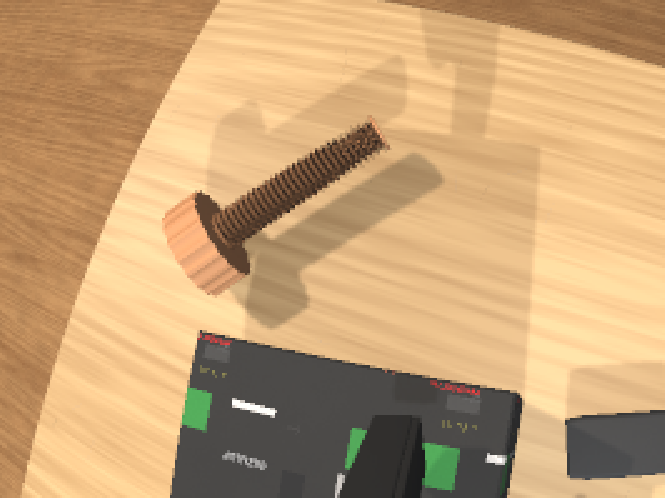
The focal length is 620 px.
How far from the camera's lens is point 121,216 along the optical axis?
0.936 feet

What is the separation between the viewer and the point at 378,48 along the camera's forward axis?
26.4 centimetres

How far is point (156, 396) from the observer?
0.25 metres

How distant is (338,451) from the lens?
16.1 cm

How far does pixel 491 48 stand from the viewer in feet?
0.81

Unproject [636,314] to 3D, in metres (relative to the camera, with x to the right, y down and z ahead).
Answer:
(0.107, 0.023, 0.198)

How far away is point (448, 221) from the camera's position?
0.757ft

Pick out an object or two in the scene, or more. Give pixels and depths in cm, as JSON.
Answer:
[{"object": "box", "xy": [298, 459], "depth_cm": 16.4}, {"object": "plug", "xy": [626, 444], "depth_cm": 17.6}, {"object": "bolt", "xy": [221, 233], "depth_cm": 23.2}]

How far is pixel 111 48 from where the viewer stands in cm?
128.5

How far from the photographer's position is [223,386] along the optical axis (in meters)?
0.18
